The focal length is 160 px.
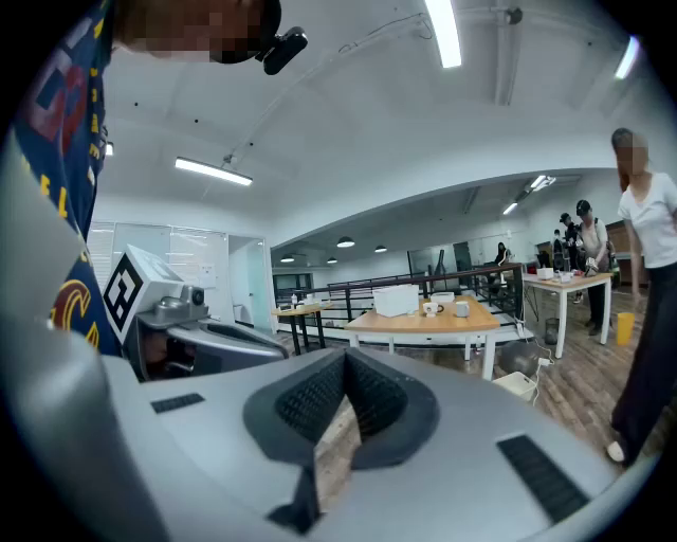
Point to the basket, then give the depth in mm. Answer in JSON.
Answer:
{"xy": [394, 300], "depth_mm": 1220}

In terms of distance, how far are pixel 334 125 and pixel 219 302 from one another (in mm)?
3915

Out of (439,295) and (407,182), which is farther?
(407,182)

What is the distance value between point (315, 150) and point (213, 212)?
247.0 centimetres

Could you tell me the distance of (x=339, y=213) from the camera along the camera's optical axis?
276.2 centimetres

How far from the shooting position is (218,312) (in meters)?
2.52

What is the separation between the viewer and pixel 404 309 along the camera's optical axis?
1.24 meters

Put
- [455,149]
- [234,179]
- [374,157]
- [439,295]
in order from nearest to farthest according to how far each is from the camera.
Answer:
[439,295] < [455,149] < [234,179] < [374,157]

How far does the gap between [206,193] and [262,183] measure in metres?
1.31

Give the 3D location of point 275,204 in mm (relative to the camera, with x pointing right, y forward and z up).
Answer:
(-1824, 3785, 1672)

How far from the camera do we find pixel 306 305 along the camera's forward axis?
82.07 inches

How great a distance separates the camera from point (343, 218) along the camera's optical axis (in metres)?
2.71

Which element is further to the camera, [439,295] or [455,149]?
[455,149]

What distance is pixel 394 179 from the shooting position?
2.23 meters

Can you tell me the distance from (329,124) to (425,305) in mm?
3116

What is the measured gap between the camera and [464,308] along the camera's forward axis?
0.86 meters

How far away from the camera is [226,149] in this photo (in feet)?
6.58

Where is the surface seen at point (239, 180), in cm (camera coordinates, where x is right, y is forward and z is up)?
(-168.0, 205.7, 140.3)
